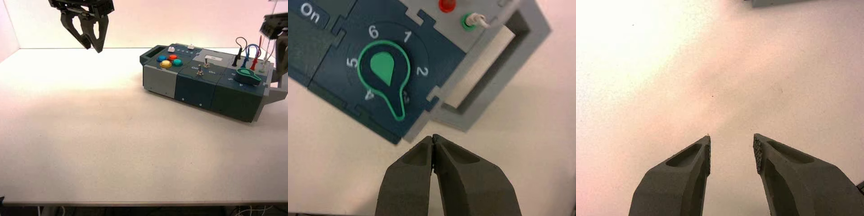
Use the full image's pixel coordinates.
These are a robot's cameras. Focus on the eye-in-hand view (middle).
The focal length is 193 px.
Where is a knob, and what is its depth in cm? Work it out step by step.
Position in the image: (382, 67)
Opposite edges: (358, 76), (407, 82)
Size in the image = √((407 − 358)² + (82 − 76)²) = 49 px
Real size ≈ 3.8 cm
Depth = focal length × real size ÷ size in the image = 193 × 3.8 ÷ 49 = 15.0 cm
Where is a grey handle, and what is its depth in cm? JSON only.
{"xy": [497, 67], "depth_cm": 17.4}
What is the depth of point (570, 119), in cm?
27.6
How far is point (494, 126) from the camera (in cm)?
27.7
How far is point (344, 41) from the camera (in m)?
0.162
